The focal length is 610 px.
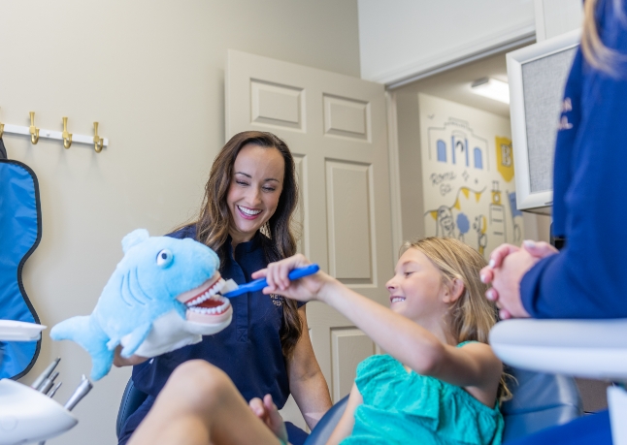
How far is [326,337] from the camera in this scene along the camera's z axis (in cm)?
272

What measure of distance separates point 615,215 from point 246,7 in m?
2.60

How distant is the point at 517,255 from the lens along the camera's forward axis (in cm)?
74

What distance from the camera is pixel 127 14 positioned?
2.50 metres

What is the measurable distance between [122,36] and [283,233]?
1.27m

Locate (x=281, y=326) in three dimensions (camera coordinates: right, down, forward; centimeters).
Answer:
(-8, 27, 161)

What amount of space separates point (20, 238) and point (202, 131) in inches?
34.4

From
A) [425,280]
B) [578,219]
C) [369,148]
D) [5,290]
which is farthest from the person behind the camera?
[369,148]

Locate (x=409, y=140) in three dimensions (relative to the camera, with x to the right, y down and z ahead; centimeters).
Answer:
(58, -50, 376)

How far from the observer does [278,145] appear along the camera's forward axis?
68.8 inches

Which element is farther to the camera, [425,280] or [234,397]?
[425,280]

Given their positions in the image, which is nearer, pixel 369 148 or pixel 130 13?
pixel 130 13

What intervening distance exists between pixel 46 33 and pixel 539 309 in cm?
221

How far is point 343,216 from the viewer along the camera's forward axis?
289 centimetres

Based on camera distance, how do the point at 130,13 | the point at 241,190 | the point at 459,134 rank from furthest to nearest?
1. the point at 459,134
2. the point at 130,13
3. the point at 241,190

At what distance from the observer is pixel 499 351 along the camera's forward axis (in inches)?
24.6

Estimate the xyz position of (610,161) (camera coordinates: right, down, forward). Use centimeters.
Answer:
(27, -5, 55)

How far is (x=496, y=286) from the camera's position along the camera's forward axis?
74cm

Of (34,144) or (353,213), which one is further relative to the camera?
(353,213)

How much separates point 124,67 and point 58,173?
1.70 ft

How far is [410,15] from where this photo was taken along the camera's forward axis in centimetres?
307

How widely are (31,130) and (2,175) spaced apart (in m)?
0.20

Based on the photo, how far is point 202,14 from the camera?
2723mm
